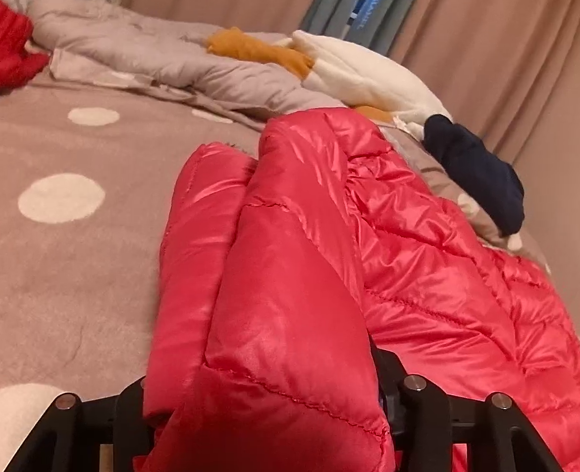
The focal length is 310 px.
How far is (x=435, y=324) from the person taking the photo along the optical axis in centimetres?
15.7

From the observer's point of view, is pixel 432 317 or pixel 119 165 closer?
pixel 432 317

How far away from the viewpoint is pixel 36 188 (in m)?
0.169

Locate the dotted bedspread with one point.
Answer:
(13, 264)

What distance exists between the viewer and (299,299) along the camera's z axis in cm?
8.0

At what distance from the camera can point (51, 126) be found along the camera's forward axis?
239mm

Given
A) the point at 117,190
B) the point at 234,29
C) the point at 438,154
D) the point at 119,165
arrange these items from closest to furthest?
the point at 117,190 → the point at 119,165 → the point at 438,154 → the point at 234,29

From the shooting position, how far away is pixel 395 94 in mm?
641

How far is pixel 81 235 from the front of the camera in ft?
0.529

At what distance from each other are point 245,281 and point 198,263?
0.024 meters

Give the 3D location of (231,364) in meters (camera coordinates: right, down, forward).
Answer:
(-0.012, 0.027, 0.060)

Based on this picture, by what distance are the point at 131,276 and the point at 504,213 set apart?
695mm

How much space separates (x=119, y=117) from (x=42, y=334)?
0.304m

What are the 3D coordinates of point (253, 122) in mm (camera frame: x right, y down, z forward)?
(-57, -180, 458)

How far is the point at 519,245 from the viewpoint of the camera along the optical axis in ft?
1.940

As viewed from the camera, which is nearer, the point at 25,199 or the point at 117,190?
the point at 25,199

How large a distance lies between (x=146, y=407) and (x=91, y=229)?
0.492 feet

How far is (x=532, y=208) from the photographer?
1.099 m
